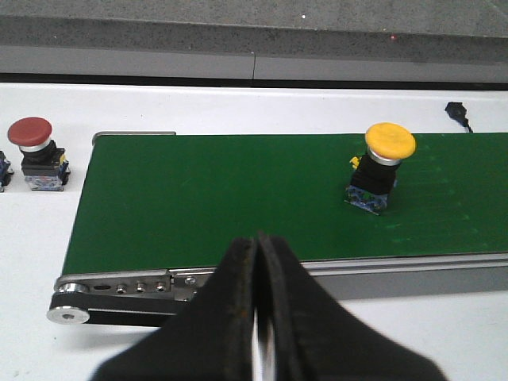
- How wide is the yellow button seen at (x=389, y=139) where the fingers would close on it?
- Maybe 3.8 cm.
